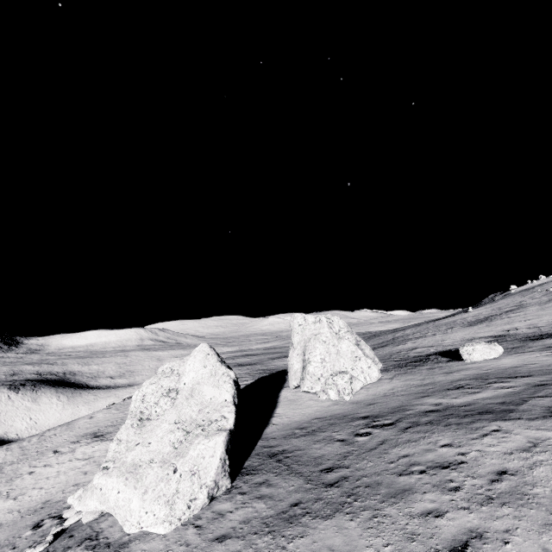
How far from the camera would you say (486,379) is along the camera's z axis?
14.8 metres

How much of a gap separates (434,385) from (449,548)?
462 inches

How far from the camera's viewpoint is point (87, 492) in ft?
37.1

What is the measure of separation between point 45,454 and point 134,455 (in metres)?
24.6

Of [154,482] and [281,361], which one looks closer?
[154,482]

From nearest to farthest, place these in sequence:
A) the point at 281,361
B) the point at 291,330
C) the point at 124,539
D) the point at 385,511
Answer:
1. the point at 385,511
2. the point at 124,539
3. the point at 291,330
4. the point at 281,361

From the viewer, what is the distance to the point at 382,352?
34.3 m

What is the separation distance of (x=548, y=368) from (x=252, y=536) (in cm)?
1706

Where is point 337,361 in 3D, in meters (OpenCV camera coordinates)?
(4.34, 6.03, 19.41)

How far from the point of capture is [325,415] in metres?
16.2

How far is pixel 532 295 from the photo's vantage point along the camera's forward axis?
160ft

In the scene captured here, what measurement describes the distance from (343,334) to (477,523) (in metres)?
14.8

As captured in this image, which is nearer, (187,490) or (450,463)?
(450,463)

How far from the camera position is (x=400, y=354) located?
28766 mm

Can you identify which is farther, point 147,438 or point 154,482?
point 147,438

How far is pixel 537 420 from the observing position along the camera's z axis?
9203mm

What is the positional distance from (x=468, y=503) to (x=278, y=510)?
530 cm

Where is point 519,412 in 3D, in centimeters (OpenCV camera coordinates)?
(884, 496, 1001)

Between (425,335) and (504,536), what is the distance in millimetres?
37271

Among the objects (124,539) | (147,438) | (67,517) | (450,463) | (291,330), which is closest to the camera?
(450,463)

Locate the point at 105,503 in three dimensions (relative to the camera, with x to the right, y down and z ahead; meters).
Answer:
(-6.22, 8.31, 10.09)

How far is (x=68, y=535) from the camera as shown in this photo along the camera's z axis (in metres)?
11.2

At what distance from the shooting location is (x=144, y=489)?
9695 millimetres
